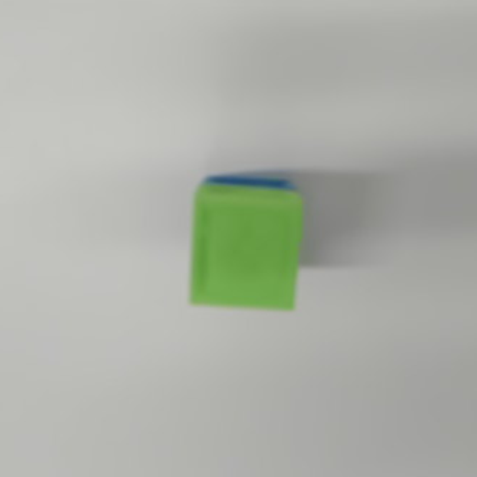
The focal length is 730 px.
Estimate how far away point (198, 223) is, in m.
0.354
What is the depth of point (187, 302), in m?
0.474
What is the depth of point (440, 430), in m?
0.500
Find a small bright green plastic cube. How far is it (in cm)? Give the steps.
Pixel: (247, 226)
Edge pixels: (194, 242), (300, 250)
Size in pixels = √((300 - 194)² + (250 - 242)²) = 106 px
True size ≈ 5.2 cm
Depth = focal length · true size / size in pixels = 730 · 5.2 / 106 = 35.8 cm
